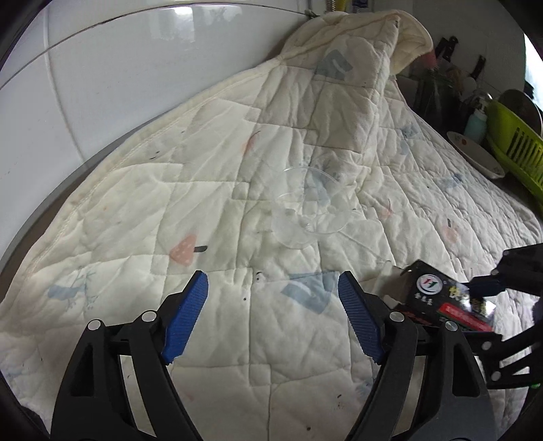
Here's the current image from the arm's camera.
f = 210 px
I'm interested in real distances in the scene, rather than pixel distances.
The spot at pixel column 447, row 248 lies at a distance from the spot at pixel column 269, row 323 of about 20 centimetres.
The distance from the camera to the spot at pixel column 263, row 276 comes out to 17 centimetres.
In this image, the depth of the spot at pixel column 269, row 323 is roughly 14 centimetres.
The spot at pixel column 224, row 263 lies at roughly 17 centimetres from the camera.
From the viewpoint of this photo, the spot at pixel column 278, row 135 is 21 centimetres away.
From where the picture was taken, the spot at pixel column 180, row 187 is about 16 centimetres away.
